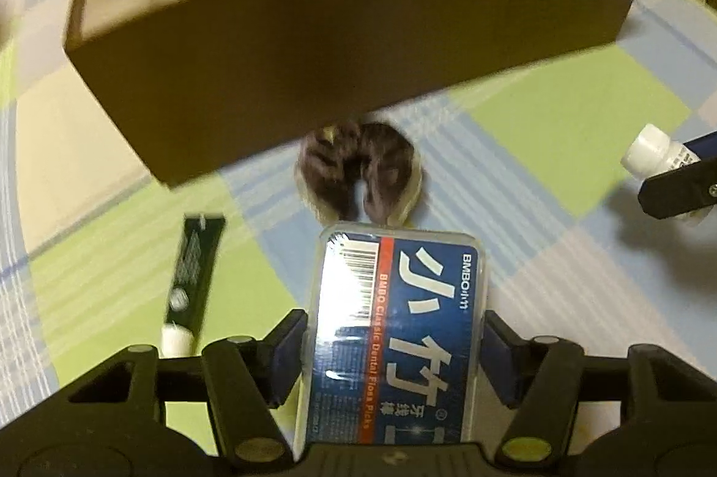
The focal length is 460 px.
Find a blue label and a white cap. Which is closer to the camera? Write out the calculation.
Blue label: pixel (394, 338), depth ≈ 13.2 cm
White cap: pixel (645, 156), depth ≈ 17.6 cm
Comparison: 13.2 < 17.6
Closer to the camera: blue label
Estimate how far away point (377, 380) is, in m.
0.128
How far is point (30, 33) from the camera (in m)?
0.333
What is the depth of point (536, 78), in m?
0.291
